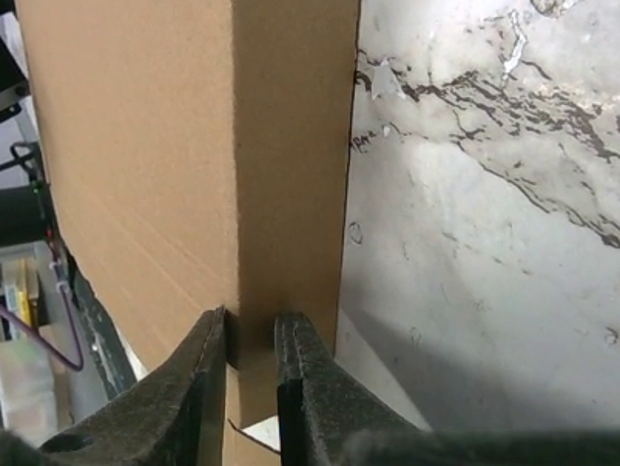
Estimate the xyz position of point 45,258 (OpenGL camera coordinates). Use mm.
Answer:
(-374, -36, -840)

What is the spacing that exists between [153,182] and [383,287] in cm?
7.2

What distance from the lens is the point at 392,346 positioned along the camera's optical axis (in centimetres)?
14.2

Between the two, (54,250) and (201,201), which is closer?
(201,201)

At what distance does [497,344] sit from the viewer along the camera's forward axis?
0.370 feet

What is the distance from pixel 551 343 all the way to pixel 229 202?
0.068 metres

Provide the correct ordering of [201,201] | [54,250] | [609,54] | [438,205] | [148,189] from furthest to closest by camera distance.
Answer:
[54,250]
[148,189]
[201,201]
[438,205]
[609,54]

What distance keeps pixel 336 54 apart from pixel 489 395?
0.075m

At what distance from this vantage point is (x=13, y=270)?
997 mm

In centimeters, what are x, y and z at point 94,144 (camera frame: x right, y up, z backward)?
(-7.7, 3.2, -21.5)

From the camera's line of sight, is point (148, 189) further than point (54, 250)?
No

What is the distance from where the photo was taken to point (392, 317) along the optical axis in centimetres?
14.0

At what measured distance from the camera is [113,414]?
0.271ft

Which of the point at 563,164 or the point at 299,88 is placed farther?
the point at 299,88

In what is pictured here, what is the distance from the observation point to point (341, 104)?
5.22 inches

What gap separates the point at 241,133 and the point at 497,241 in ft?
0.173

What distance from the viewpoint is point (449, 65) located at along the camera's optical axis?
0.360ft

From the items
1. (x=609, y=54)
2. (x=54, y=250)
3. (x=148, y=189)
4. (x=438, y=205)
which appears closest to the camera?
(x=609, y=54)

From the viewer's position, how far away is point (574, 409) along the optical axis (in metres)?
0.100

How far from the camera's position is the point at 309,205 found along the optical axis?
13.7cm

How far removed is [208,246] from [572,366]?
0.272 ft

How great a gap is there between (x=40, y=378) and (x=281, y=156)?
3.006ft

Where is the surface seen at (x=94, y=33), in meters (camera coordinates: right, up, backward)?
(-0.065, 0.061, -0.182)
